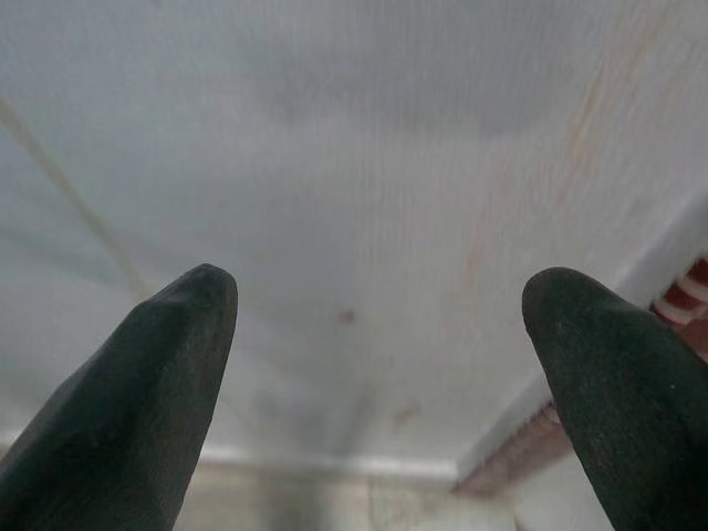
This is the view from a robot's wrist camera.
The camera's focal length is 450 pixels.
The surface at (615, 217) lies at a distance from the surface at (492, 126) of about 0.087 metres.
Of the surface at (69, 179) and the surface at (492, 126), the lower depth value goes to the surface at (492, 126).
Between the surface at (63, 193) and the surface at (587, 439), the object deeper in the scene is the surface at (63, 193).
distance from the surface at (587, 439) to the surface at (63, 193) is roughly 0.262 metres
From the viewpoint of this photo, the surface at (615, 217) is 0.219 metres away.
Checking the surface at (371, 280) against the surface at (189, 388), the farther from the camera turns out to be the surface at (371, 280).
